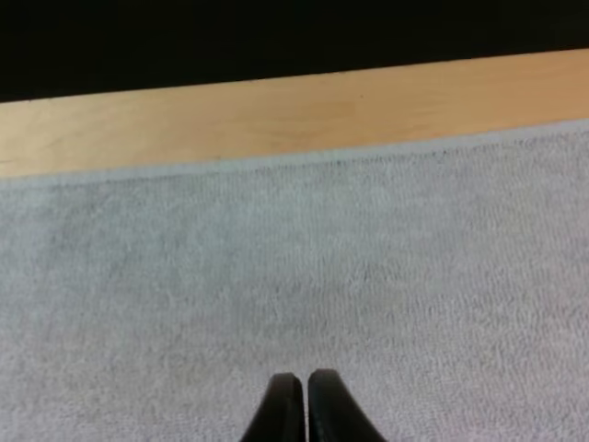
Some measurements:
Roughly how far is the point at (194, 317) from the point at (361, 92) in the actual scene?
I'd say 13.9 cm.
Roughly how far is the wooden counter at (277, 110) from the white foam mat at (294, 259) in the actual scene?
I'd say 8.0 cm.
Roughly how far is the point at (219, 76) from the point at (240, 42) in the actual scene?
I'd say 2.4 cm.
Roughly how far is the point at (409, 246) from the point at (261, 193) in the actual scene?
I'd say 7.4 cm.
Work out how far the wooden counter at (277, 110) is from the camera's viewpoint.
It's 28.5 cm away.
